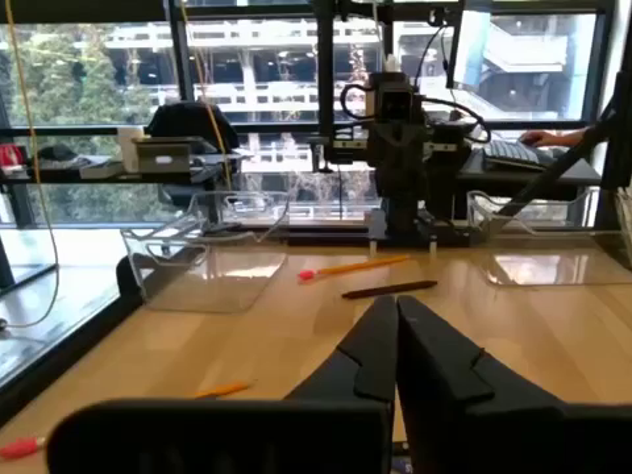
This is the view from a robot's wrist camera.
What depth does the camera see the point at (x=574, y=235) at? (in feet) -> Approximately 2.2 ft.
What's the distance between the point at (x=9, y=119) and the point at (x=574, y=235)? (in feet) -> It comes to 13.0 ft.
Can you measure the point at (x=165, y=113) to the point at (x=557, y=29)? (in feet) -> Just about 9.7 ft.
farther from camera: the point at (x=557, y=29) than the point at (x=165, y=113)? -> yes
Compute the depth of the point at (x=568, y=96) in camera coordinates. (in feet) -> Depth: 10.7 ft.
